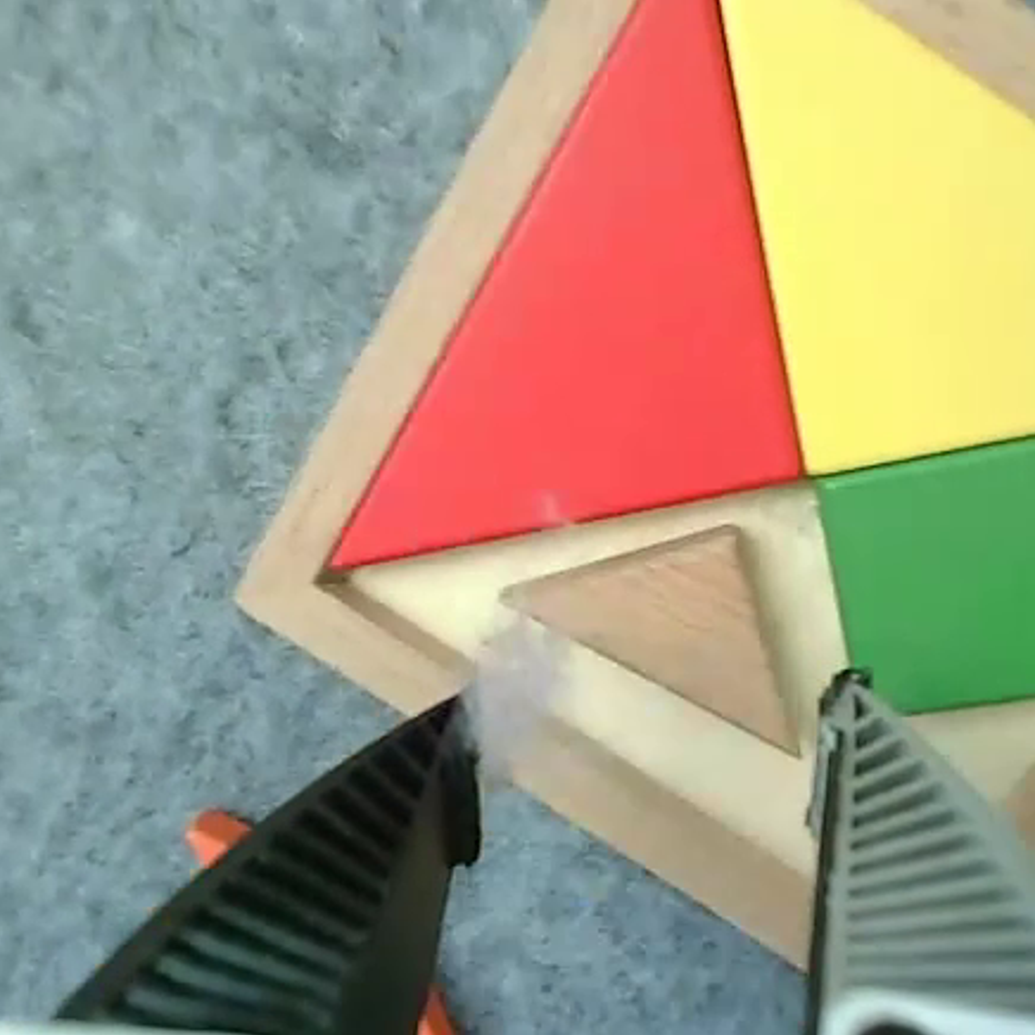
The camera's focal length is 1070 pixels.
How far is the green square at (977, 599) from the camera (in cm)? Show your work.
True span: about 3.4 cm
Edges: (958, 452), (991, 702)
Span in the image = sqrt((991 - 958)^2 + (702 - 452)^2) = 252 px
Distance from the camera = focal length * true span / span in the image = 1070 * 3.4 / 252 = 14.4 cm
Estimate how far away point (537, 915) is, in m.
0.174
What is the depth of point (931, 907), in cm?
8.8
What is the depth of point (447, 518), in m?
0.150
